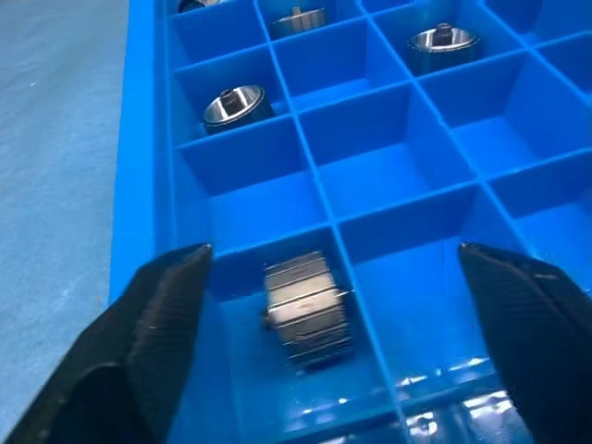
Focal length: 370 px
### Where along the depth axis is the spot at pixel (x=509, y=176), counting from the camera? Give it in inches. Reply in plain English.
Looks like 4.7 inches.

### What's the range from the camera to the spot at pixel (x=149, y=267)? Give it in inches. Reply in plain English.
Looks like 3.1 inches.

### Which is nearer to the camera, would you say: the spot at pixel (x=388, y=22) or the spot at pixel (x=542, y=205)? Reply in plain English.
The spot at pixel (x=542, y=205) is in front.

### Depth to the spot at pixel (x=541, y=103), please. Give it in inches. Reply in plain English.
About 5.9 inches.

### The spot at pixel (x=149, y=267) to the spot at pixel (x=542, y=205), how far? Give it in inches. Reply in plain English.
Somewhere around 5.6 inches.

